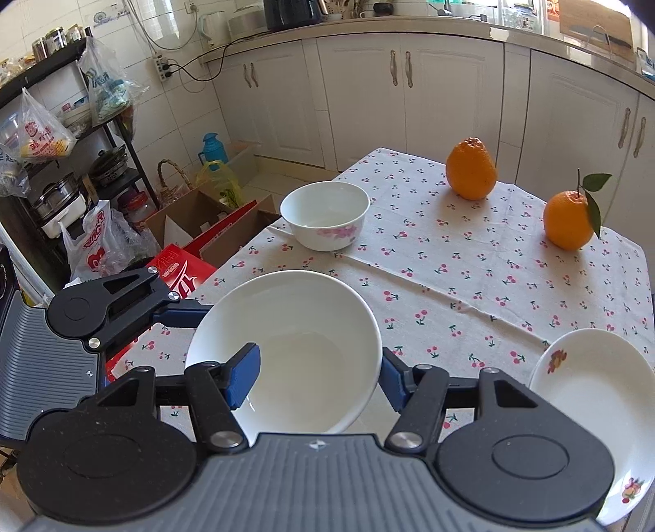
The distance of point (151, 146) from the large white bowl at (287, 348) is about 69.8 in.
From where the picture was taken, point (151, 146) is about 56.9 in away.
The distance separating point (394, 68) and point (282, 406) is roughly 45.8 in.
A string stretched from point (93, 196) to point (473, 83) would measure 62.2 in.
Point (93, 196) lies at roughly 42.0 in from the camera.
